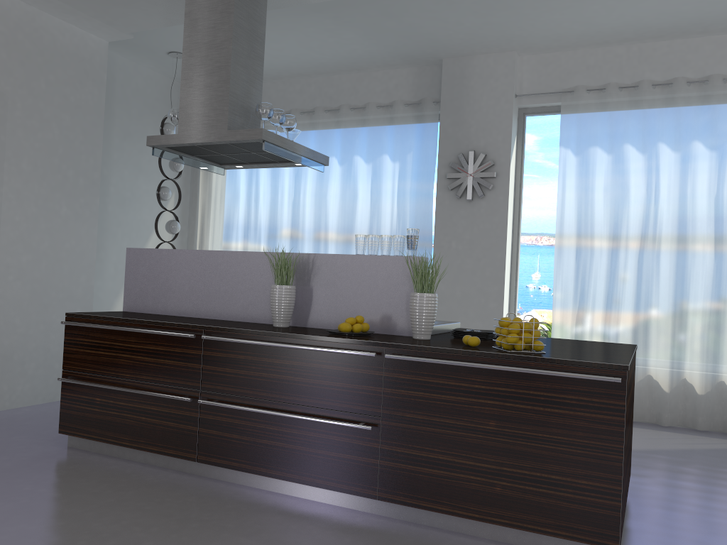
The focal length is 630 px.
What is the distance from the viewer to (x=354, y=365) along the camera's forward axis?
312 cm

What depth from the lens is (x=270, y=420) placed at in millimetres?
3313

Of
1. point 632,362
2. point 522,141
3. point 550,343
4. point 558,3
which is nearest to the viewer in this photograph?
point 632,362

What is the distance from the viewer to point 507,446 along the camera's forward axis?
2791 mm

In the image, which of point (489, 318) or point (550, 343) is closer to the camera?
point (550, 343)

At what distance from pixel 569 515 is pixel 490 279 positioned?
370cm

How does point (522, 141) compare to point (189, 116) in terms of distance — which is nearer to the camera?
point (189, 116)

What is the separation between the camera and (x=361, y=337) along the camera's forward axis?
10.7 ft

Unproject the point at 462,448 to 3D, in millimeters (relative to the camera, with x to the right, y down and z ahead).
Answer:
(452, 806, 2875)

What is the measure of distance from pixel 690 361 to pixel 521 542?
3.52 m

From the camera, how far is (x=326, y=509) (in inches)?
124

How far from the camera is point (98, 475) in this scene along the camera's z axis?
3471 millimetres

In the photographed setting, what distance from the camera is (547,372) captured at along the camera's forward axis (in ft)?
8.80

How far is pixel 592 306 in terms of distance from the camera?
19.4 ft

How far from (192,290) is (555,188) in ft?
12.5

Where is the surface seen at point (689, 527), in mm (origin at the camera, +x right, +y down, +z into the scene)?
(1626, 1275, 3144)

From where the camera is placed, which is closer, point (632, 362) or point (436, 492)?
point (436, 492)

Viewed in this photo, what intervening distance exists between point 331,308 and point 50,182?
2.99 meters

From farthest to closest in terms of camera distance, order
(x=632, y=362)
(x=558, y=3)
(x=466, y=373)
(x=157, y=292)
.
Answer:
1. (x=558, y=3)
2. (x=157, y=292)
3. (x=632, y=362)
4. (x=466, y=373)

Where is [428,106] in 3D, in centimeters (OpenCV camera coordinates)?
(68, -174, 660)

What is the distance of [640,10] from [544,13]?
76 cm

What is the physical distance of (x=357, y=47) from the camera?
6.32 meters

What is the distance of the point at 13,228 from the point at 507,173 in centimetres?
439
